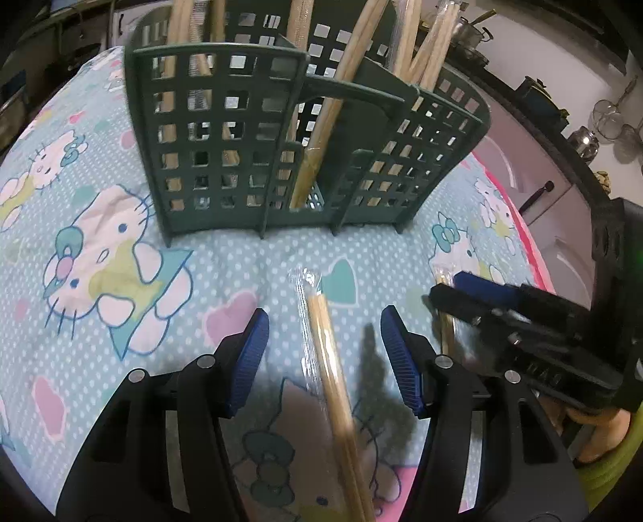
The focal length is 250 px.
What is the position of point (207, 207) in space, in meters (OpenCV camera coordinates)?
(-0.059, -0.025, 0.119)

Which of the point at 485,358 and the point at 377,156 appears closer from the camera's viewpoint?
the point at 377,156

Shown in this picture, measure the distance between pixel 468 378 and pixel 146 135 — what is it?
0.469 feet

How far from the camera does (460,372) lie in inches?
2.56

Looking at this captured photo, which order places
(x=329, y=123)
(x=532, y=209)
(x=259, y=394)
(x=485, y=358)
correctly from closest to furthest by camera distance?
(x=259, y=394)
(x=329, y=123)
(x=485, y=358)
(x=532, y=209)

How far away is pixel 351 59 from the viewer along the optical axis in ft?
0.347

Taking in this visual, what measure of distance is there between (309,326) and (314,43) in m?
0.165

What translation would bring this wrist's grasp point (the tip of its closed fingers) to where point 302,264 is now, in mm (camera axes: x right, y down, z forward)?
(-11, -30, 14)

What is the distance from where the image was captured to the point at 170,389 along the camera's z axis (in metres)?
0.064

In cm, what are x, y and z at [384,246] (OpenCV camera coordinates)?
(4.5, -0.7, 17.3)

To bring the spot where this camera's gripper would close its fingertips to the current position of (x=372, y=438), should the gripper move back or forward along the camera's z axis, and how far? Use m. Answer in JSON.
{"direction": "back", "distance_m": 0.028}

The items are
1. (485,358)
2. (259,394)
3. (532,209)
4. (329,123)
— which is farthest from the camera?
(532,209)

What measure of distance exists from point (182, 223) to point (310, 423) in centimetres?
12.4

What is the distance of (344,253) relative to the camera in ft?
0.520

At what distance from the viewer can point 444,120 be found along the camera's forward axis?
0.102 m

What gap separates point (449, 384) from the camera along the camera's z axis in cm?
6.1

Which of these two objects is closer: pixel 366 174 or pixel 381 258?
pixel 366 174

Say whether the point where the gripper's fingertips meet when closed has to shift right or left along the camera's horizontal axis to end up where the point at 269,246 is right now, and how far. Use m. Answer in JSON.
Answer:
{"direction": "left", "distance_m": 0.030}

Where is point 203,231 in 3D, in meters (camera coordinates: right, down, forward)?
(-0.069, -0.015, 0.133)

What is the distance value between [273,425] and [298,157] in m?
0.126

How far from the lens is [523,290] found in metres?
0.139

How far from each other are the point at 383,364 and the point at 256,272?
0.088 metres

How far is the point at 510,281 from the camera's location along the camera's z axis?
21.4 cm

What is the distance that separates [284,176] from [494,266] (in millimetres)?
228

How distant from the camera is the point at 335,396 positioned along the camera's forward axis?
0.105m

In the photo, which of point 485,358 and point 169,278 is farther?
point 485,358

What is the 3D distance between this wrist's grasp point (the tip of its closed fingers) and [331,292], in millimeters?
19
